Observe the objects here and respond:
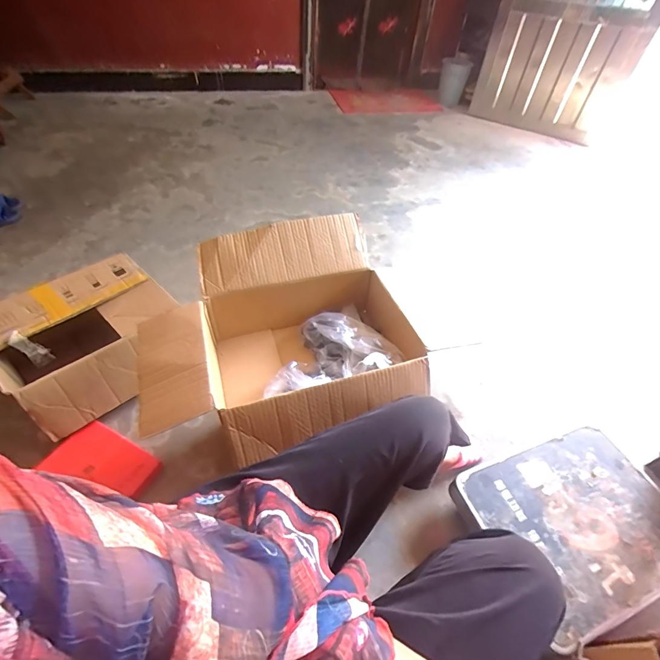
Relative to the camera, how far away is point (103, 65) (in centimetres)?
188.7

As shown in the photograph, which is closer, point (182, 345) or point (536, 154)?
point (182, 345)

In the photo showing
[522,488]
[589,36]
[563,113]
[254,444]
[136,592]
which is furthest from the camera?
[563,113]

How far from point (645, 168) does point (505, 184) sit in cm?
87.1

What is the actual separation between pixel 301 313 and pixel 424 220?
0.95 m

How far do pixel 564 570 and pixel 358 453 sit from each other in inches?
21.13

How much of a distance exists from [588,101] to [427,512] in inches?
96.47

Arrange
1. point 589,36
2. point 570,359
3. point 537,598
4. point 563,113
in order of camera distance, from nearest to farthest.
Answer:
point 537,598
point 570,359
point 589,36
point 563,113

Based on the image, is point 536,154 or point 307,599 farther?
point 536,154

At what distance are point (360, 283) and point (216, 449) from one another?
0.54 m

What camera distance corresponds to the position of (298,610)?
0.25 meters

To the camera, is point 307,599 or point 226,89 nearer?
point 307,599

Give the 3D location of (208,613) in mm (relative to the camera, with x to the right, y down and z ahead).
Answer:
(-68, 158, 203)

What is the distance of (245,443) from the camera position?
62.4 cm

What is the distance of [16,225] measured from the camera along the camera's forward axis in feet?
4.58

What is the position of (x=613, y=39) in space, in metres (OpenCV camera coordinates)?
(1.467, -1.502, 1.889)

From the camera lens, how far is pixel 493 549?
44.9cm

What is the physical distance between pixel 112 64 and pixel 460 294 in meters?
2.11

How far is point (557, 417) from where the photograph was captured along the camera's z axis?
1108mm

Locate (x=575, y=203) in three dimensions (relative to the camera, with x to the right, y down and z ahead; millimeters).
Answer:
(1230, -635, 1833)

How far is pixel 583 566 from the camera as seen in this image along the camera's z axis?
0.68 metres

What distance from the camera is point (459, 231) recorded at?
1612mm

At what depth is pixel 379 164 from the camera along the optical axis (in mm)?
1867
